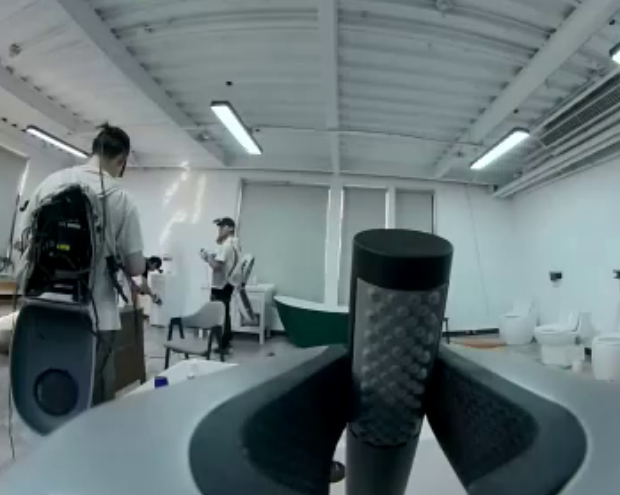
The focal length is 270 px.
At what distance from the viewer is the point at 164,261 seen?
4.47m

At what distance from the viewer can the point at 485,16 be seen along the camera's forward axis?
1.14 meters

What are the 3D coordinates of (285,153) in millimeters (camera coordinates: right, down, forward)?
(-428, -1462, 4129)

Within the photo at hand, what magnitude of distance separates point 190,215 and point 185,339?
8.740ft

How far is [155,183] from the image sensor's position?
465.3cm

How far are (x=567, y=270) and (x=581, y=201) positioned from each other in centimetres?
99.2

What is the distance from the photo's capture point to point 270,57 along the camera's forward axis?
2000 mm

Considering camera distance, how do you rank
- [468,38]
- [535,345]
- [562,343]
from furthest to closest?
[535,345]
[562,343]
[468,38]

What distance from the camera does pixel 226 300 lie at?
3283 mm

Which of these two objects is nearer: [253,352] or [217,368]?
[217,368]

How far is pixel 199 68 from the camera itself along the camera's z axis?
7.225ft

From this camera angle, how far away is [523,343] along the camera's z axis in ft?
10.07

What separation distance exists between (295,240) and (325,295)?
3.306ft

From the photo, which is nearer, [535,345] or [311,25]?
[311,25]

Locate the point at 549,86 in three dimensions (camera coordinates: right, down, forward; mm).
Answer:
(2117, -1454, 1530)

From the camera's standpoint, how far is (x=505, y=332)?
3230 mm

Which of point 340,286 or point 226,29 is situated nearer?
point 226,29

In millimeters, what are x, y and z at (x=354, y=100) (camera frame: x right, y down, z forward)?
(408, -1527, 2507)

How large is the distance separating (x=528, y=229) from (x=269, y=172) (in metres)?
4.49

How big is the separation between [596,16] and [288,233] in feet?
14.59

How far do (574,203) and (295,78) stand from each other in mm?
3808

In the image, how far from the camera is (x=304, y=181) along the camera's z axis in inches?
175.20

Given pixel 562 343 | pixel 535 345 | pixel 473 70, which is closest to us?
pixel 473 70
